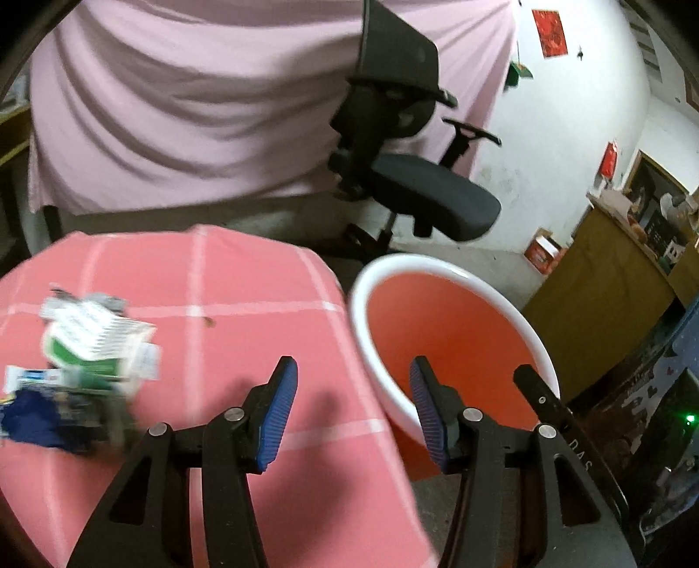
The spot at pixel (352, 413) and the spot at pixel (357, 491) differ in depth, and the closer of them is the spot at pixel (357, 491).
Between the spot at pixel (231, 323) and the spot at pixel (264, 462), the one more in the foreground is the spot at pixel (264, 462).
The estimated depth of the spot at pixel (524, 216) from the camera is 1603 millimeters.
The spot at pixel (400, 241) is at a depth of 1347 millimeters.
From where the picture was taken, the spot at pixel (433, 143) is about 914 millimeters away.
